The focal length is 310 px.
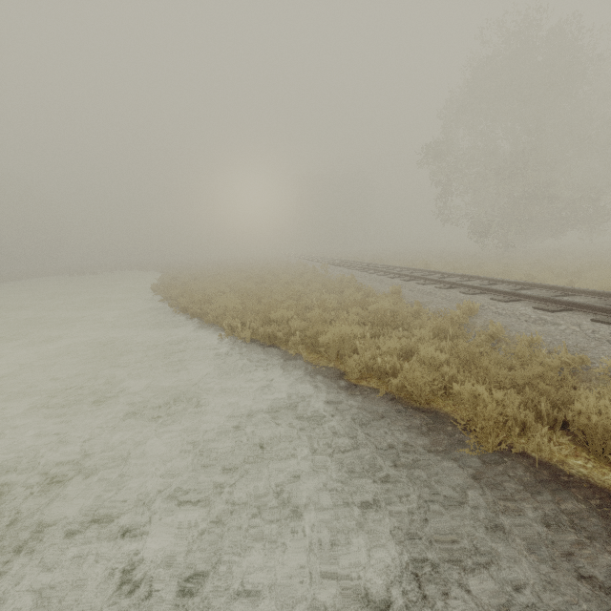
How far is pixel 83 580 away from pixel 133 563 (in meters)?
0.39

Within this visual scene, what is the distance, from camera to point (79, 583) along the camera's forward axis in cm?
260

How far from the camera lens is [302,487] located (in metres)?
3.33

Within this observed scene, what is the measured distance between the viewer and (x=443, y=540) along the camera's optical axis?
2605 mm

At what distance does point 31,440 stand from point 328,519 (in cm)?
483

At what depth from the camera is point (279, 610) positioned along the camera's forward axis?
88.7 inches

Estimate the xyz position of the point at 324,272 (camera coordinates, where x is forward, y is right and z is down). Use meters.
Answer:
(20.11, 1.23, -2.17)

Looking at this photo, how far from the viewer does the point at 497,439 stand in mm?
3336

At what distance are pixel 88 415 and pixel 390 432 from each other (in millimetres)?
5056

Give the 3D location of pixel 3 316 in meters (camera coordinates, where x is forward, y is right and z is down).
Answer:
(16.09, -15.92, 0.58)

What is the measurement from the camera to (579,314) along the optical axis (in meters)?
6.25

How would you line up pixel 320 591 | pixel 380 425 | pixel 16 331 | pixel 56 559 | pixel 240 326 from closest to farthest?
pixel 320 591 < pixel 56 559 < pixel 380 425 < pixel 240 326 < pixel 16 331

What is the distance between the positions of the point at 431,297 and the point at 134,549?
9.17m

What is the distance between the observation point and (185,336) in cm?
917

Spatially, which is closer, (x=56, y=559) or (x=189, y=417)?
(x=56, y=559)

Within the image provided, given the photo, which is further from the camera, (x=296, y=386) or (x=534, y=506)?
(x=296, y=386)

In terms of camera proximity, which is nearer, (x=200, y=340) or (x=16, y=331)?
(x=200, y=340)

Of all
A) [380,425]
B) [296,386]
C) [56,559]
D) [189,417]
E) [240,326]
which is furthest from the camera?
[240,326]

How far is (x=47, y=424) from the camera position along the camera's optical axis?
516cm

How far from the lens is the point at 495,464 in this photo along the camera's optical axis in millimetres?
3336

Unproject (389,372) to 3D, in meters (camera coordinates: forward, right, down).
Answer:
(5.27, 1.46, 1.16)
